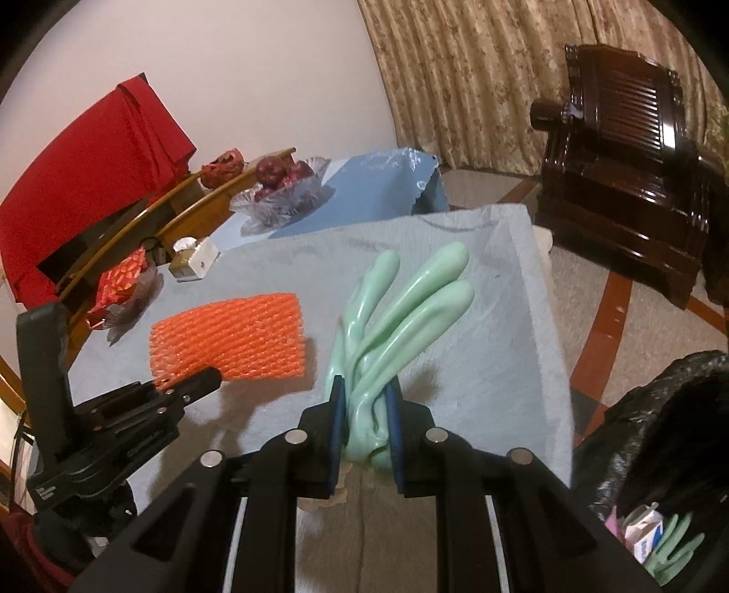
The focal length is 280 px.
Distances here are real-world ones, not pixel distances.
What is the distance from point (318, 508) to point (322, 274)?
0.946 ft

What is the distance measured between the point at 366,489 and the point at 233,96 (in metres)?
1.97

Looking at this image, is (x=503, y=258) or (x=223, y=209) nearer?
(x=503, y=258)

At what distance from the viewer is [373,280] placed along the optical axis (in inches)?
4.95

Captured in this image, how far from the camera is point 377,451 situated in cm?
10.1

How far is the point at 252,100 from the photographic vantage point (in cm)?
130.2

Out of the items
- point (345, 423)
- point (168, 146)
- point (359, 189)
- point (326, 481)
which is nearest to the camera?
point (326, 481)

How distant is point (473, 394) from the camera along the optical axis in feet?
0.66

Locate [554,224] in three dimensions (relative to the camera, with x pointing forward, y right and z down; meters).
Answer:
(0.941, 0.800, -0.367)

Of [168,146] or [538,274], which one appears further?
[168,146]

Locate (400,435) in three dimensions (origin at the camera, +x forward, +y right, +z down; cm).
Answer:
(8.1, 1.1, 3.9)

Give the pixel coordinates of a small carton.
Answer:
(644,531)

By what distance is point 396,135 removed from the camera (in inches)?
85.32

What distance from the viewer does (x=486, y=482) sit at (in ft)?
0.20

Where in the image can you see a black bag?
(646, 433)

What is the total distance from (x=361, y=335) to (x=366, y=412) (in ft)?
0.10

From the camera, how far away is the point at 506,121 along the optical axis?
4.640ft

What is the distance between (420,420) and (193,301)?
0.53 meters

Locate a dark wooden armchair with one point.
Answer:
(628, 168)

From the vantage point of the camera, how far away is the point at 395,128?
6.963ft

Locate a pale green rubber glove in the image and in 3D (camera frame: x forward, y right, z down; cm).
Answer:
(405, 314), at (11.4, 1.7, 0.1)
